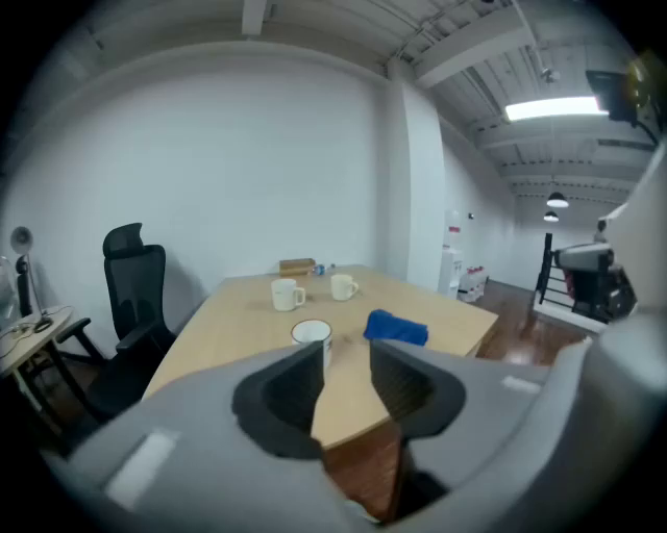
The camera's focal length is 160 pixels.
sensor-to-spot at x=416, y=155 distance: 1.05 m
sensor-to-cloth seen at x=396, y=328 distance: 0.34 m
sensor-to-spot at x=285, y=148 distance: 0.88 m
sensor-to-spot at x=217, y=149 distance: 0.69 m
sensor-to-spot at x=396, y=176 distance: 1.19 m
